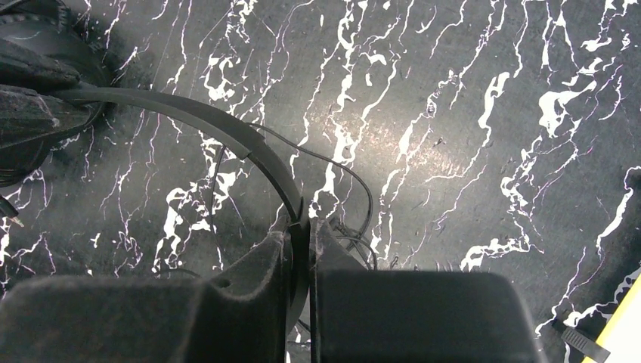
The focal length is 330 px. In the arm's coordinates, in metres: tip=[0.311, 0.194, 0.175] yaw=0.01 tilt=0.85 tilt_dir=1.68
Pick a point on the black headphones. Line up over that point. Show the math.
Black headphones: pixel (34, 28)
Going straight down, the gripper lands at: (330, 198)
Gap right in the picture ≈ -0.213 m
Gap up in the picture ≈ 0.132 m
Picture right, in the arm's axes = (cos(yaw), sin(yaw)) = (cos(0.01), sin(0.01)) = (1.000, 0.010)
Picture up, in the arm's axes = (-sin(yaw), cos(yaw)) = (-0.010, 1.000)
Move = gap right × picture right + gap up × picture up = -0.213 × (1.000, 0.010) + 0.132 × (-0.010, 1.000) = (-0.214, 0.130) m
Target = tip + move = (0.311, 0.194) + (-0.214, 0.130) = (0.097, 0.324) m
Length of the move = √((-0.214)² + 0.130²) = 0.250 m
Lined up already (within 0.02 m)? 0.250 ≥ 0.02, so no
